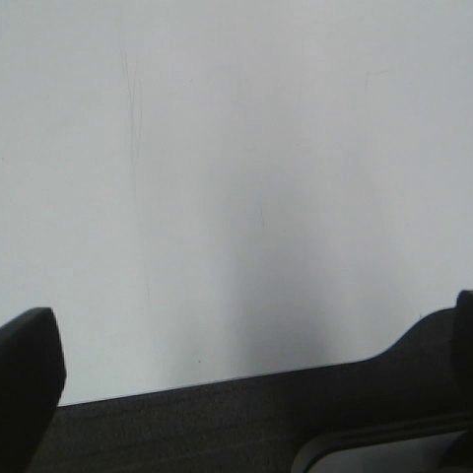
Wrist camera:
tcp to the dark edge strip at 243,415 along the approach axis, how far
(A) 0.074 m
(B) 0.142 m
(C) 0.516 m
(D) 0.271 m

(B) 0.142 m

